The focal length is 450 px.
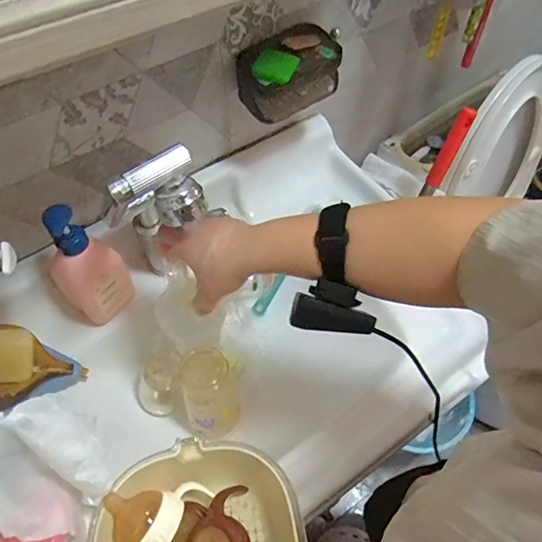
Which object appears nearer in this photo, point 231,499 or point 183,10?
point 183,10

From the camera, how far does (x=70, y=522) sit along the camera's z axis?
1.246ft

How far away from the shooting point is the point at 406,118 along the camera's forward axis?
3.016 ft

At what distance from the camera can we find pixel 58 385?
60.6cm

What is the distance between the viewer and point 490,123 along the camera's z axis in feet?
2.799

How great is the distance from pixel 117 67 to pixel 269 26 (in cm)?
21.0

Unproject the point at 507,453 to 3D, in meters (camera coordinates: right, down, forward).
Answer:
(0.133, 0.103, 0.252)

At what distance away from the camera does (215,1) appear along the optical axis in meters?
0.365

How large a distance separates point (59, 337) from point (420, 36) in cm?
75.7

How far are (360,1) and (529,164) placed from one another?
2.220ft

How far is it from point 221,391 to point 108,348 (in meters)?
0.190

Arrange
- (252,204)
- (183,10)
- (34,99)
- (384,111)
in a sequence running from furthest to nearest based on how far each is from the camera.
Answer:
(384,111) > (252,204) > (34,99) > (183,10)

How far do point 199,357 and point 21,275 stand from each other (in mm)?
266

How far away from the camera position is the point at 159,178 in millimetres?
400

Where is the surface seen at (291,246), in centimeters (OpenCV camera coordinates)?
(1.7, -2.1, 38.4)

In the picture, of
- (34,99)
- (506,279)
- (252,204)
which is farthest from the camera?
(252,204)

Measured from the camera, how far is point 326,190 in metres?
0.762

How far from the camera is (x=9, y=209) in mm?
559

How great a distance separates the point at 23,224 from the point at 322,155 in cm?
47.6

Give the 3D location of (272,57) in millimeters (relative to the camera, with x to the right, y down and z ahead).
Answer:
(2, -275, 576)

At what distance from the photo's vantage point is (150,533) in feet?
1.382

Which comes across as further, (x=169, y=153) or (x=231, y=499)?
(x=231, y=499)

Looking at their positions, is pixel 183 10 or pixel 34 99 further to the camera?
pixel 34 99
